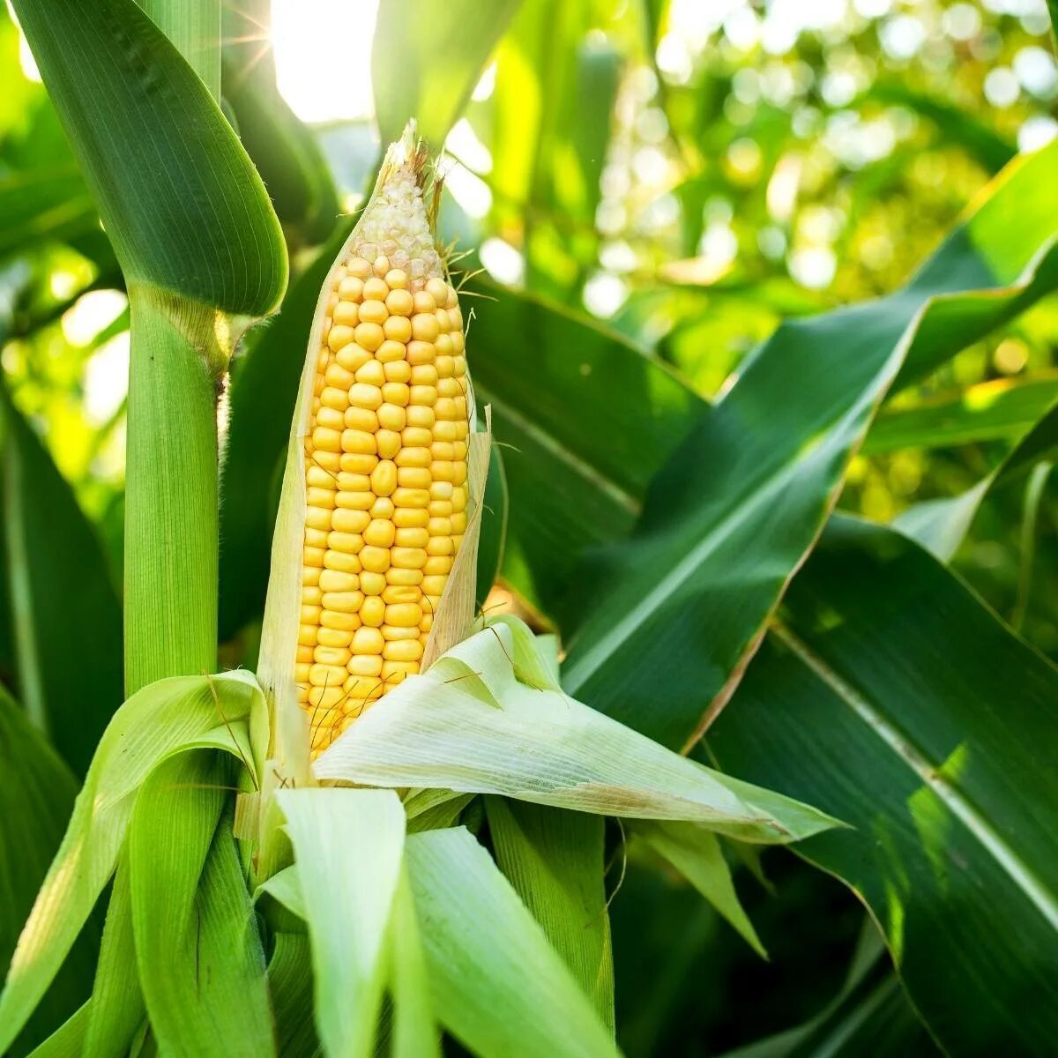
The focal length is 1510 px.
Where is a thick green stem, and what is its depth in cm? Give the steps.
Location: (169, 494)
Edge pixels: (169, 301), (169, 675)
Span in the image = 675 - 301 = 374 px
Actual span ~ 10.5 cm
Depth = focal length * actual span / span in the image = 1510 * 10.5 / 374 = 42.4 cm
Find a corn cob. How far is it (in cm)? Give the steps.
Location: (379, 459)
Edge pixels: (319, 751), (413, 150)
Span in the image = sqrt((413 - 319)**2 + (751 - 150)**2) = 608 px
Actual span ~ 17.0 cm
Depth = focal length * actual span / span in the image = 1510 * 17.0 / 608 = 42.2 cm
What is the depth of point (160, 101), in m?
0.408
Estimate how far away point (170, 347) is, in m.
0.427
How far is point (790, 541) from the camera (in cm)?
51.7
